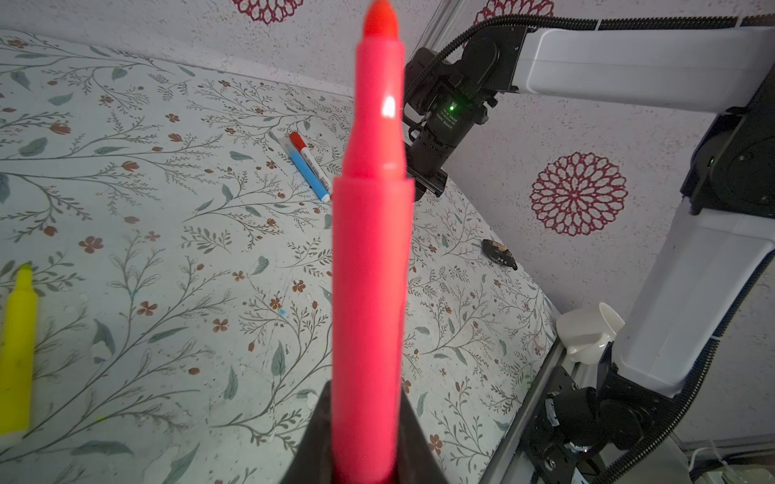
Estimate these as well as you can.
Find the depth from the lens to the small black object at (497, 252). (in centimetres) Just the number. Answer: 58.2
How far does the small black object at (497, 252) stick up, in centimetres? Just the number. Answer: 2.5
